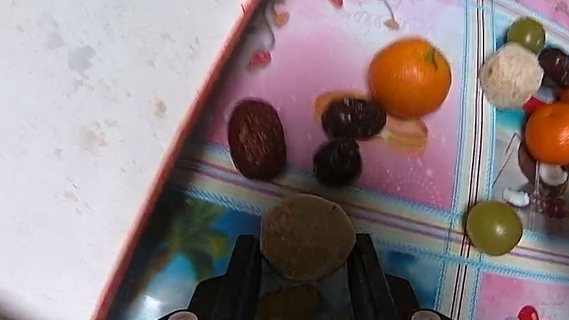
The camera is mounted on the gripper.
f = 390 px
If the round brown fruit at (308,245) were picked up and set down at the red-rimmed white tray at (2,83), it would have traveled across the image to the left.
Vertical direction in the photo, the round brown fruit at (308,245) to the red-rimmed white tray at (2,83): up.
